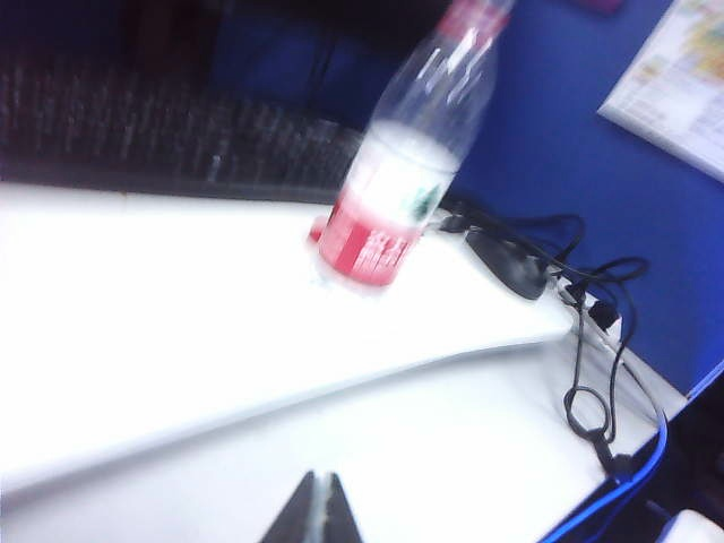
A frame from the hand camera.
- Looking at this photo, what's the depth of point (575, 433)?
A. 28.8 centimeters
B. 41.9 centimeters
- B.
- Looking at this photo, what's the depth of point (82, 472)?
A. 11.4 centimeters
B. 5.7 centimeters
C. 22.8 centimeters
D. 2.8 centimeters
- C.
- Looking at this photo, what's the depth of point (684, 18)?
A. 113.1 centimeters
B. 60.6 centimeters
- B.
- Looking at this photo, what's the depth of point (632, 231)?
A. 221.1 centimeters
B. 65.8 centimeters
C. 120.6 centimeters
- B.
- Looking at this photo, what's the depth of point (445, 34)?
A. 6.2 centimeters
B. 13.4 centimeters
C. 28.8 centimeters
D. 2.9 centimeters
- C.
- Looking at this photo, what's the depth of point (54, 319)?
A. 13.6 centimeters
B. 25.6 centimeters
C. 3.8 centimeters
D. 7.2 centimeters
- B.
